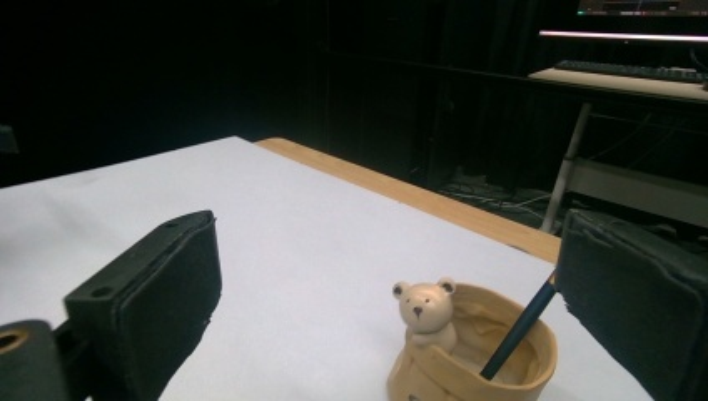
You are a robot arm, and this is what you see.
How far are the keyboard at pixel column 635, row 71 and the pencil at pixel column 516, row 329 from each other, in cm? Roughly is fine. Straight-line distance, the keyboard at pixel column 635, row 71 to the pencil at pixel column 516, row 329: 149 cm.
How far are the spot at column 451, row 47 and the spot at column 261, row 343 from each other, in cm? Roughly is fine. Straight-line distance, the spot at column 451, row 47 to the spot at column 261, row 343: 183 cm.
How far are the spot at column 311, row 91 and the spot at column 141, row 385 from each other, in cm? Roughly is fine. Straight-line distance, the spot at column 311, row 91 to the spot at column 141, row 385: 159 cm.
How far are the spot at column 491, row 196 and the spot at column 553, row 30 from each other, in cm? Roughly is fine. Straight-line distance, the spot at column 491, row 196 to the spot at column 553, row 30: 90 cm.
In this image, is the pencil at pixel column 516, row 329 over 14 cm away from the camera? Yes
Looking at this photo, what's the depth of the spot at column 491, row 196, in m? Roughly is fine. Along the camera's viewing axis, the spot at column 491, row 196 is 2.09 m out.
